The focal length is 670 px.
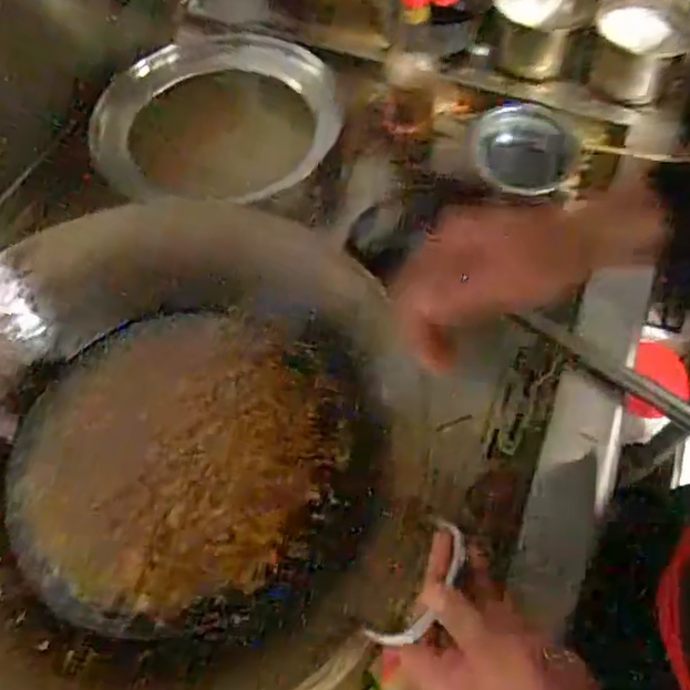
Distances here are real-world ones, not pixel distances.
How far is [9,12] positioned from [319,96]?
36.7 cm

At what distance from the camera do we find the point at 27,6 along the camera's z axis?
2.476ft

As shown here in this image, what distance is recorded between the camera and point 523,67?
2.850 ft

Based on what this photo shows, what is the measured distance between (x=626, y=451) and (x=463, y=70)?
0.53m

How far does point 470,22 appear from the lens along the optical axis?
33.87 inches

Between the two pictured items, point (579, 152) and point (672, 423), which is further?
point (579, 152)

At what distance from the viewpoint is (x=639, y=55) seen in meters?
0.78

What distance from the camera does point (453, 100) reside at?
866 mm

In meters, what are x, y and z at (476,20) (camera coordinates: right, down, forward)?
(0.173, -0.425, 0.841)

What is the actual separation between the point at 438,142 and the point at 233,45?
1.004ft

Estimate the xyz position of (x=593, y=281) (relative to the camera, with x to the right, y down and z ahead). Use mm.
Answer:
(270, -69, 708)

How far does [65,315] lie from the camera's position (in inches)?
25.58

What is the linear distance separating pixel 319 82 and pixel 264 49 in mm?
91

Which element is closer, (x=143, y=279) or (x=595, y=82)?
(x=143, y=279)

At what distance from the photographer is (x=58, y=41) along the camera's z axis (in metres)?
0.81

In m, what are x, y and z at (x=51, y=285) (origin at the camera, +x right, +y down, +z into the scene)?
(-0.270, -0.057, 0.645)

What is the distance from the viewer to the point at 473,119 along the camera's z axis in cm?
88.4

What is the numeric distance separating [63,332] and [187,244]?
0.14 metres

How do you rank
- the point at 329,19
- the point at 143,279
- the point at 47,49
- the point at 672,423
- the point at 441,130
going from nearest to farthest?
the point at 672,423 → the point at 143,279 → the point at 47,49 → the point at 441,130 → the point at 329,19

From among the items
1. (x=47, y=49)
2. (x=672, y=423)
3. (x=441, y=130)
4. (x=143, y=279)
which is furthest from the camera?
(x=441, y=130)

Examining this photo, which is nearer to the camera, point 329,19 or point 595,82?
point 595,82

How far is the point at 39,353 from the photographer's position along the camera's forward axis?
25.38 inches

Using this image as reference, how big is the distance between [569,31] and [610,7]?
6.3 cm
